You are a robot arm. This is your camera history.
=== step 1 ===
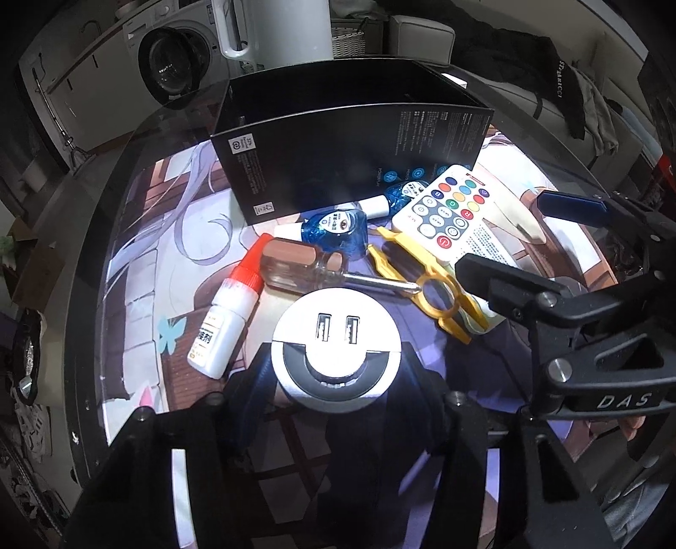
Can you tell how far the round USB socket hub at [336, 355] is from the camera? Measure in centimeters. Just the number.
10.7
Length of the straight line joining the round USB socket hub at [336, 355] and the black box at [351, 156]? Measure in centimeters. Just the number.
11.0
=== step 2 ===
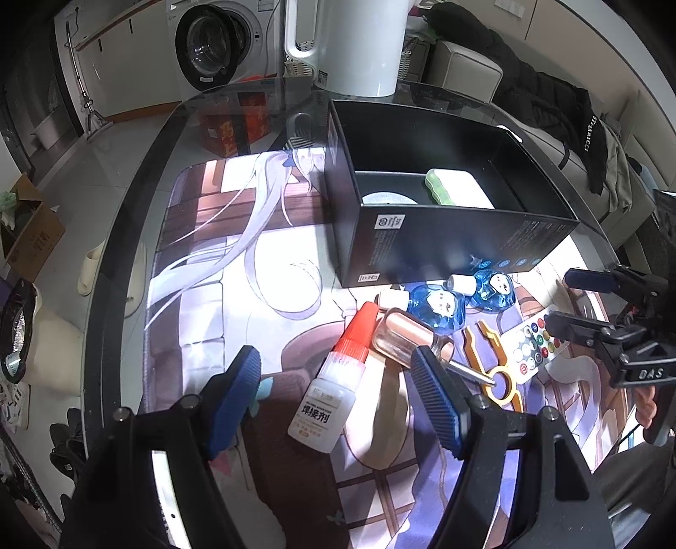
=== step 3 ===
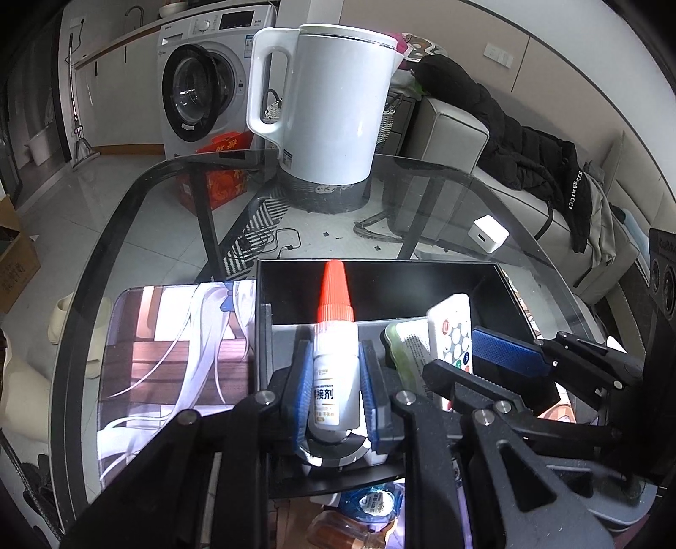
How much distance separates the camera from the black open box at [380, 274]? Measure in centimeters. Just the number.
16.2
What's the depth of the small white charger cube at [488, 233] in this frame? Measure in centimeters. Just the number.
30.7
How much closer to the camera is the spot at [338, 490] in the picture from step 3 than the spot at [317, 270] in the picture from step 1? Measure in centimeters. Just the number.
4.9
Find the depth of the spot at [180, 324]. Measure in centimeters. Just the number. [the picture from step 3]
17.8
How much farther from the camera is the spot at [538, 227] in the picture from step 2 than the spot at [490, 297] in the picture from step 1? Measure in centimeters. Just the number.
4.2
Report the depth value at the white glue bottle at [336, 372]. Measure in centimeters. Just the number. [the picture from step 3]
10.7
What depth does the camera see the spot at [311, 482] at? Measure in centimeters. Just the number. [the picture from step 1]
9.7
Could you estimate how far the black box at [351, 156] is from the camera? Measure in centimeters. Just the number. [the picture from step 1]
14.1
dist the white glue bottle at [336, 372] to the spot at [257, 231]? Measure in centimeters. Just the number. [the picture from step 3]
20.6
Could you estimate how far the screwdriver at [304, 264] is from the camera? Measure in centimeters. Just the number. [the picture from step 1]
12.5
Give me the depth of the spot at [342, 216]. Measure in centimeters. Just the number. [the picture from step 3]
30.7
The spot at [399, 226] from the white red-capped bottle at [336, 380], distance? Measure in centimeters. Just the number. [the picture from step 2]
7.9
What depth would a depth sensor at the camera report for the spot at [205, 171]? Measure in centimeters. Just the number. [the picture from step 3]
34.0
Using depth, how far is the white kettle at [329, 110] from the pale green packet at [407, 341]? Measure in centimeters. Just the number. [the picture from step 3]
27.6
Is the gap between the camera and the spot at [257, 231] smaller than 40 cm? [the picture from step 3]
Yep
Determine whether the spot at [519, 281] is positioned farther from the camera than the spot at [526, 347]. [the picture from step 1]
Nope
